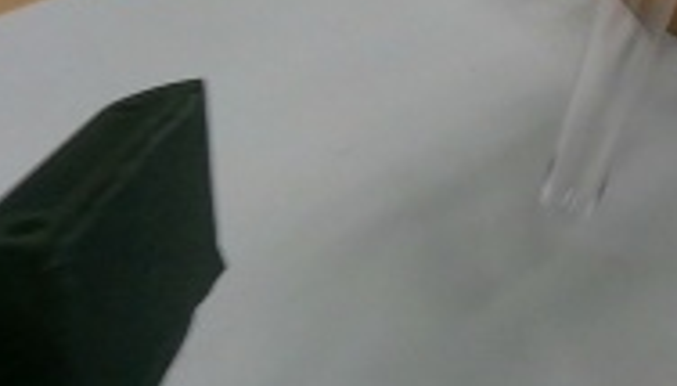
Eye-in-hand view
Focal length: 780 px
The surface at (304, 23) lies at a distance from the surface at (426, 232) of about 12.0 cm.
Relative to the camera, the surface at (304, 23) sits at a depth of 32.6 cm.
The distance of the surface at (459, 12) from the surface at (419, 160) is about 8.8 cm.
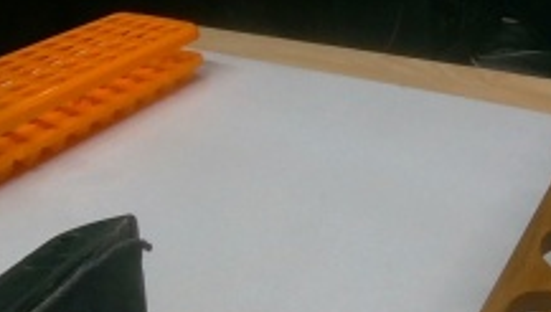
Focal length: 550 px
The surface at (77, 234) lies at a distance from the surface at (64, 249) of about 0.5 cm.
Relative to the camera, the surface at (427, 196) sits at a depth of 31.8 cm.
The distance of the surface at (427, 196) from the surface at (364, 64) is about 26.1 cm.
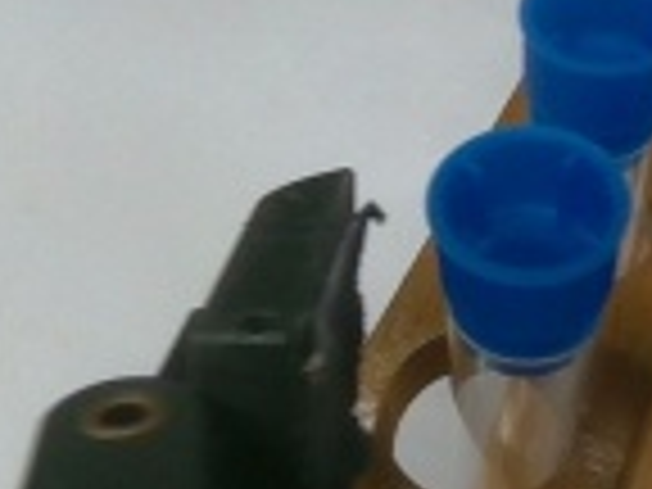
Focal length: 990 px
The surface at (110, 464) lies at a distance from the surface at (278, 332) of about 1.5 cm.
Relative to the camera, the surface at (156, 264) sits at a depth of 25.3 cm.
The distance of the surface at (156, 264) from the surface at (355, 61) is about 8.7 cm.
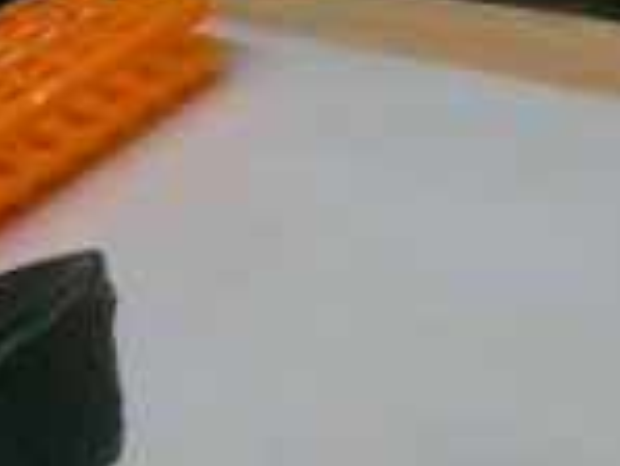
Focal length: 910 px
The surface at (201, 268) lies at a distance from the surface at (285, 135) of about 9.4 cm.
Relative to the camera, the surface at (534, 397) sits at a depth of 27.7 cm.
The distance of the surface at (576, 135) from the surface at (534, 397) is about 14.3 cm.
